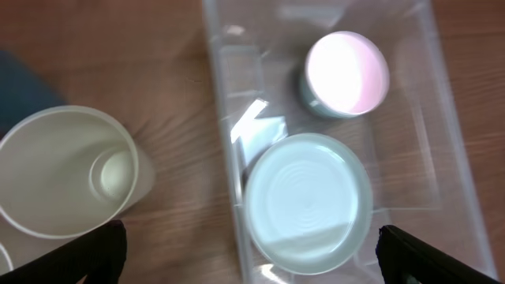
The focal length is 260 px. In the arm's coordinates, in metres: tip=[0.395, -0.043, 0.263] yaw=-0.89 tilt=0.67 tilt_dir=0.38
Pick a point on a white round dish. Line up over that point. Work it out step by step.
White round dish: at (309, 201)
Going straight down, the gripper lands at: (207, 200)
Error right in the picture ≈ 0.144 m
Error up in the picture ≈ -0.001 m
Picture right, in the arm's axes = (cos(yaw), sin(yaw)) = (cos(-0.89), sin(-0.89)) = (0.629, -0.777)
Picture up, in the arm's axes = (-sin(yaw), cos(yaw)) = (0.777, 0.629)
Move = error right × picture right + error up × picture up = 0.144 × (0.629, -0.777) + (-0.001) × (0.777, 0.629) = (0.090, -0.113) m
Goal = tip + move = (0.395, -0.043) + (0.090, -0.113) = (0.485, -0.156) m
Distance to move = √(0.090² + (-0.113)²) = 0.144 m
Lined up before the move (within 0.02 m)? 0.144 ≥ 0.02, so no
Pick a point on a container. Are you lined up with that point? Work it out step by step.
Container: at (388, 144)
Going straight down, the gripper lands at: (207, 200)
Error right in the picture ≈ 0.300 m
Error up in the picture ≈ 0.093 m
Picture right, in the arm's axes = (cos(yaw), sin(yaw)) = (cos(-0.89), sin(-0.89)) = (0.629, -0.777)
Picture up, in the arm's axes = (-sin(yaw), cos(yaw)) = (0.777, 0.629)
Move = error right × picture right + error up × picture up = 0.300 × (0.629, -0.777) + 0.093 × (0.777, 0.629) = (0.261, -0.175) m
Goal = tip + move = (0.395, -0.043) + (0.261, -0.175) = (0.656, -0.218) m
Distance to move = √(0.261² + (-0.175)²) = 0.314 m
Lined up (within 0.02 m)? 0.314 ≥ 0.02, so no
